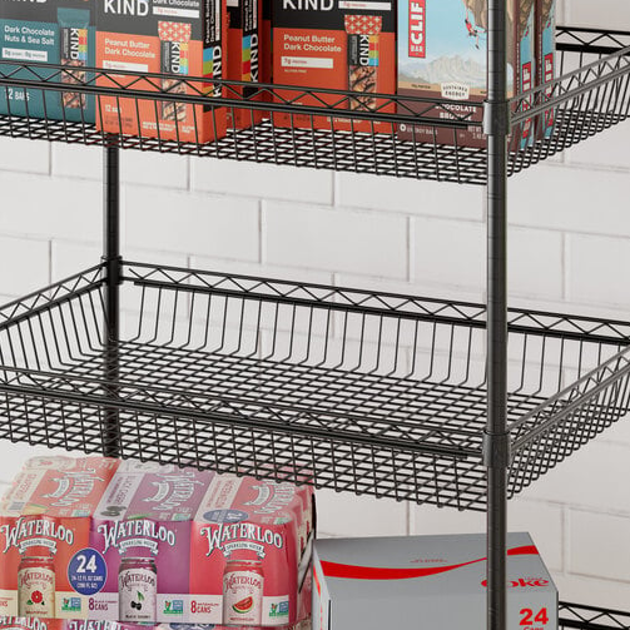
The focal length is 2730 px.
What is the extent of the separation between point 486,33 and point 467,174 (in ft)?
1.00

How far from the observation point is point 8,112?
3.94m

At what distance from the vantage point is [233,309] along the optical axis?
476 cm

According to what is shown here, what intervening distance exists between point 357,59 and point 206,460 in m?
0.61

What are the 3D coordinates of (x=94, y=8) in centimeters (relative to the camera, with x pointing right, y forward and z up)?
(-30, 376, 42)

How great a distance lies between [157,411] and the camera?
373 cm

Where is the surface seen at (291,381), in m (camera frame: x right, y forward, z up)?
(-0.04, 4.33, -0.11)

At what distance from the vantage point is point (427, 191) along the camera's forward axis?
447 cm

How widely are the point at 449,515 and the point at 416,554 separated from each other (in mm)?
780

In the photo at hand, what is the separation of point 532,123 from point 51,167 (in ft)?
5.20

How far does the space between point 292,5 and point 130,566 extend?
85cm

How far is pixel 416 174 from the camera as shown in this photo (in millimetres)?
3464

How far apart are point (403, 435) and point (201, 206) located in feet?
3.42

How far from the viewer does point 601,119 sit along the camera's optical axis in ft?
12.4

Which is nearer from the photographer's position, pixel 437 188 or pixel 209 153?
pixel 209 153

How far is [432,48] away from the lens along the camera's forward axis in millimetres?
3535

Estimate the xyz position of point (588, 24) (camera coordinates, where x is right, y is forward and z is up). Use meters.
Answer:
(0.42, 4.19, 0.45)

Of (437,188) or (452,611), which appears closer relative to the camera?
(452,611)

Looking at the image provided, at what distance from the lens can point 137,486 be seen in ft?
13.5

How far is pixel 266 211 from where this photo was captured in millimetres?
4666
